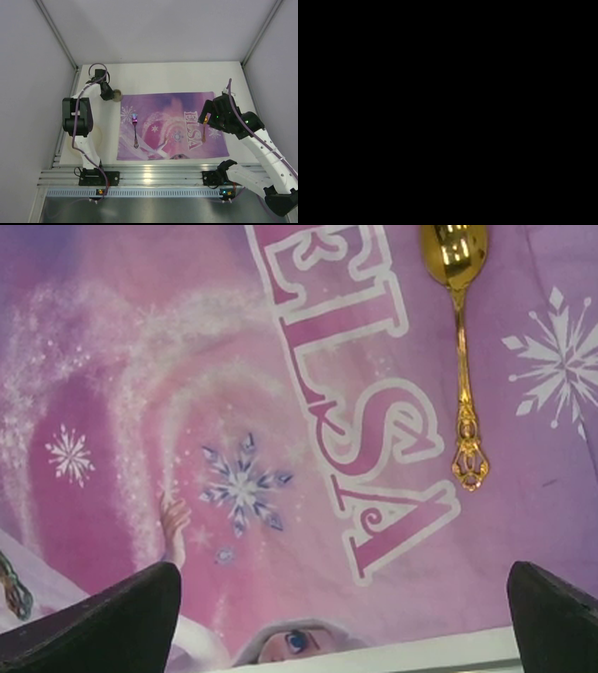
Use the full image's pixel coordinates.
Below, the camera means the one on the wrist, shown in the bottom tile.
<question>From the jaws, how far left or right is the gold spoon seen at column 459, row 321? Tell me briefly.</question>
<answer>60 millimeters to the right or so.</answer>
<question>how far do the fingers have to go forward to get to the gold spoon seen at column 459, row 321
Tell me briefly.</question>
<answer>183 millimeters or so.</answer>
